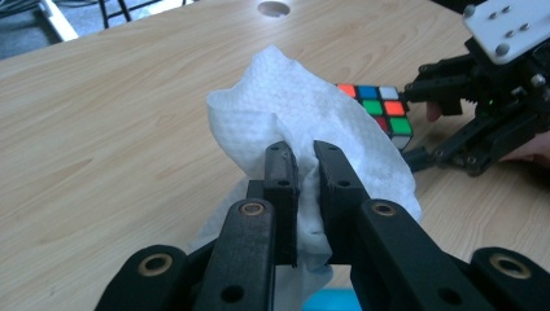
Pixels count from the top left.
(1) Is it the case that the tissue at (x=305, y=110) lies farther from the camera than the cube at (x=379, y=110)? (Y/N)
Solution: N
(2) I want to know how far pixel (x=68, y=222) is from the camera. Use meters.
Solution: about 0.212 meters
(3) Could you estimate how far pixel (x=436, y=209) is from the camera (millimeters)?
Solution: about 241 millimeters
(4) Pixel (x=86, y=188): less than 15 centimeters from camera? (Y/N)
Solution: N
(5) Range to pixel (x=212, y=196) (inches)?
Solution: about 9.2 inches
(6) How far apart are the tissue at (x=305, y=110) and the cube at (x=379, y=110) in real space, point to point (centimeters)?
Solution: about 12.4 centimeters
